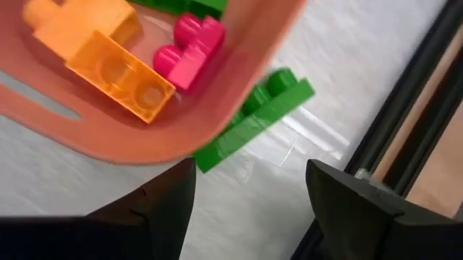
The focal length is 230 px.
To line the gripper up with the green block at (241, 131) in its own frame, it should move 0.2cm to the left and 2.1cm down.
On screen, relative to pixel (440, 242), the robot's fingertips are higher.
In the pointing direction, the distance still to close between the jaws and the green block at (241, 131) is 10.9cm.
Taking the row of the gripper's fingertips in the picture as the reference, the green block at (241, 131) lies above it.
